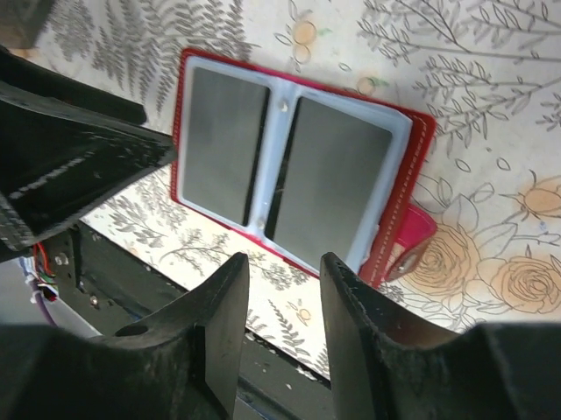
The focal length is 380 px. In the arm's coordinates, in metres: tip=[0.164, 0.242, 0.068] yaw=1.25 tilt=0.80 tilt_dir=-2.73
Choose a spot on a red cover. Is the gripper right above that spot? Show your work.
Red cover: at (376, 267)
Spot straight below the gripper: (346, 222)
Offset right in the image ≈ 0.015 m
Offset up in the image ≈ -0.023 m
Image right, in the arm's axes = (cos(yaw), sin(yaw)) = (cos(1.25), sin(1.25)) = (0.315, 0.949)
Image up, in the arm's axes = (-sin(yaw), cos(yaw)) = (-0.949, 0.315)
Move = offset right × image right + offset up × image up = 0.015 × (0.315, 0.949) + (-0.023) × (-0.949, 0.315) = (0.027, 0.007) m
Goal = tip + move = (0.164, 0.242) + (0.027, 0.007) = (0.191, 0.249) m
Length of the move = √(0.027² + 0.007²) = 0.028 m
Lined up (within 0.02 m)? 0.028 ≥ 0.02, so no
